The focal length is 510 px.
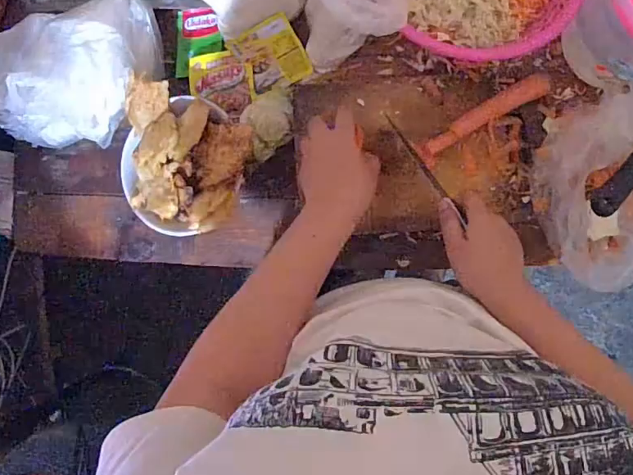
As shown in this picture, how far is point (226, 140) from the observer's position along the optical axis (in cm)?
52.7

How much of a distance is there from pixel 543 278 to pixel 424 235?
32.01 inches

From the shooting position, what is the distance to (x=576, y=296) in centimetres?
122.5

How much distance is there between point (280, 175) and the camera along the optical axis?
23.44 inches

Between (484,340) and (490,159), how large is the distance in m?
0.244

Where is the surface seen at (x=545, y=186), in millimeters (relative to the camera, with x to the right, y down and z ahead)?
(257, -54, 527)

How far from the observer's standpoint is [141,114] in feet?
1.808

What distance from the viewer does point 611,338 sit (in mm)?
1234

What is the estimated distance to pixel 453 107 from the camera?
0.542 m

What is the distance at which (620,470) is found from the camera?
205mm

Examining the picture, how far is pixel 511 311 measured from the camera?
0.433m

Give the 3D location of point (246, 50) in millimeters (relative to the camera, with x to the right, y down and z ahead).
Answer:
(-90, -217, 568)

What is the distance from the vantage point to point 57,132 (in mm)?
525

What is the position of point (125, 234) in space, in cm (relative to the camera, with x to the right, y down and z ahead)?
(-25.3, 0.3, 63.0)
